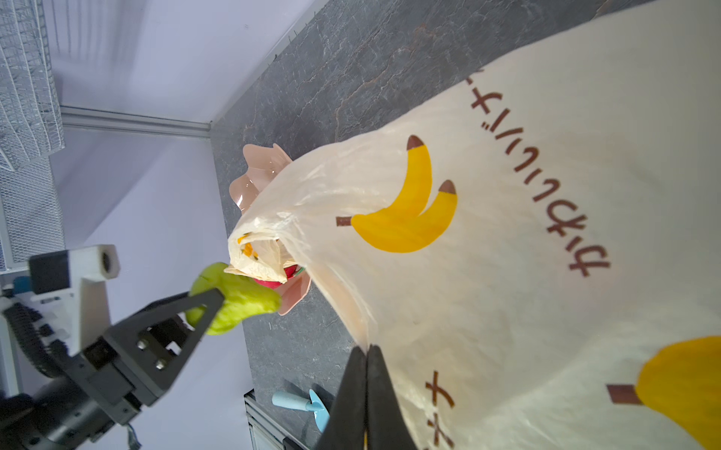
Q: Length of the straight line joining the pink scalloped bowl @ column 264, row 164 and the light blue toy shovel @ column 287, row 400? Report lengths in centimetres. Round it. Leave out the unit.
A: 44
